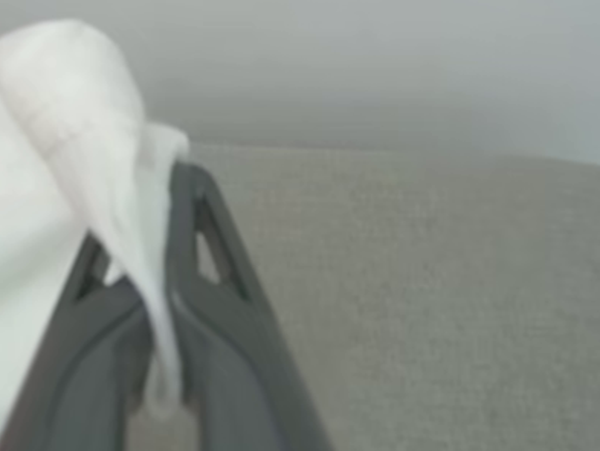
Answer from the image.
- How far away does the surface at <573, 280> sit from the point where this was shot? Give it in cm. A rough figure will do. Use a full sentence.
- Measured from the camera, the surface at <573, 280> is 43 centimeters away.
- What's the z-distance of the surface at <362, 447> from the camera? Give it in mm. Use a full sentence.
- The distance from the camera to the surface at <362, 447> is 348 millimeters.
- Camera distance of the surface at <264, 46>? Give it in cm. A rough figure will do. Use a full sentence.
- The distance between the lens and the surface at <264, 46> is 57 centimeters.
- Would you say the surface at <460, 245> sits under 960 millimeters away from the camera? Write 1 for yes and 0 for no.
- 1
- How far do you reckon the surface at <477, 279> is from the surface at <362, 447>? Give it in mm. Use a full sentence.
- The surface at <362, 447> lies at a distance from the surface at <477, 279> of about 117 millimeters.
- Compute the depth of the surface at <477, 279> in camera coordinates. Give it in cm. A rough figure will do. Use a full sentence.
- In camera coordinates, the surface at <477, 279> has a depth of 42 centimeters.
